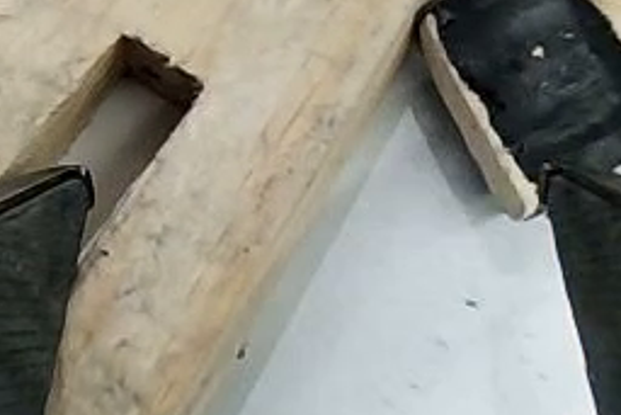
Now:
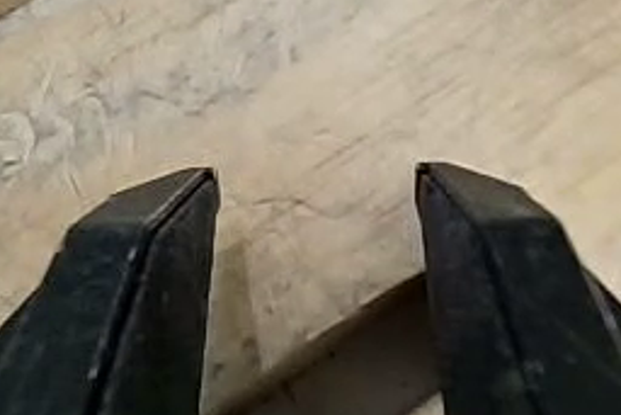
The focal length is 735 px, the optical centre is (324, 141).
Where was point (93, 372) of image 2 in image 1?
on the gripper
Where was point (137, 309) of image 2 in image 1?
on the gripper
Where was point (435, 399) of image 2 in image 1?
on the gripper
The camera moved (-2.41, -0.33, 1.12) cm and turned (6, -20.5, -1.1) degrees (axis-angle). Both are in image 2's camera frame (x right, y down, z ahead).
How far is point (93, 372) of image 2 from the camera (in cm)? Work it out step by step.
Same point in image 1: it moves with the camera, so can't triangulate
Depth by eye: about 6.0 cm
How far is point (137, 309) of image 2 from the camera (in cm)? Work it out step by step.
Same point in image 1: it moves with the camera, so can't triangulate
Depth by eye: about 6.7 cm
